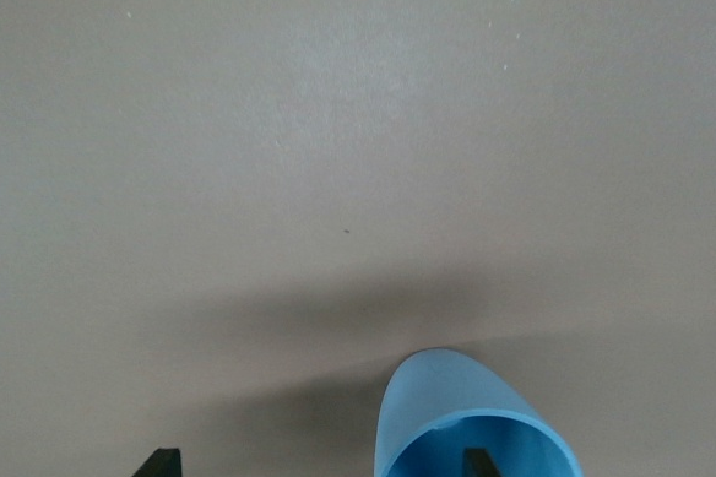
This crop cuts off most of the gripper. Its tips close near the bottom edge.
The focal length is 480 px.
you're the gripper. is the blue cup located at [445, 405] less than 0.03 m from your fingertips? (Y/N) N
